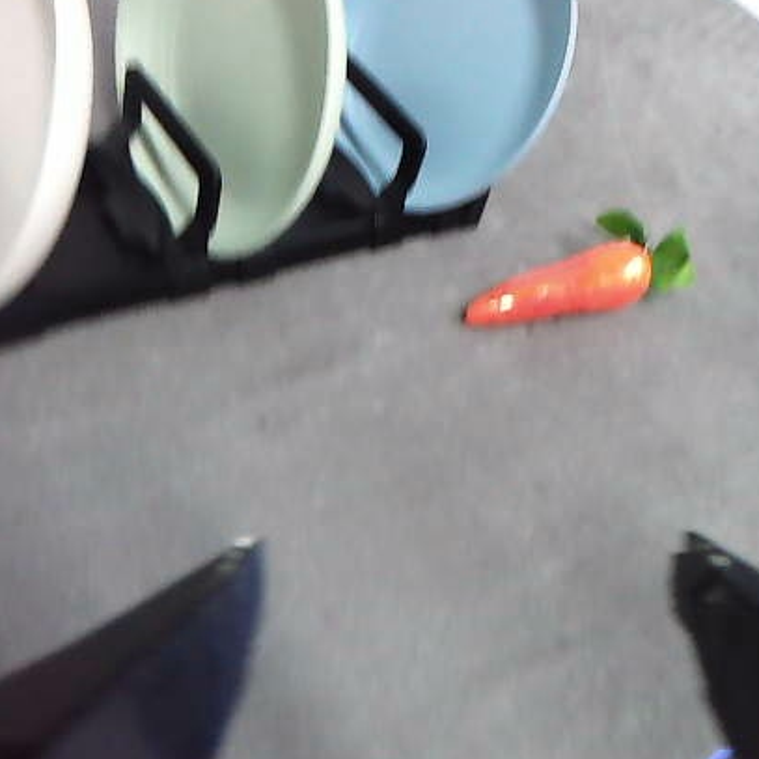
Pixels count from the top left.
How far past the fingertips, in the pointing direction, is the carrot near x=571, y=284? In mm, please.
435 millimeters
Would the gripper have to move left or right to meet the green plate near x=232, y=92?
Left
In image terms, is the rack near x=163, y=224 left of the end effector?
Yes
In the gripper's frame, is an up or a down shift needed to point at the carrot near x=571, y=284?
Down
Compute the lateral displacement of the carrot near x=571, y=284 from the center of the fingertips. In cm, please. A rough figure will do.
Right: 6 centimeters
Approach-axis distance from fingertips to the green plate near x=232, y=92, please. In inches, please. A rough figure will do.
16 inches
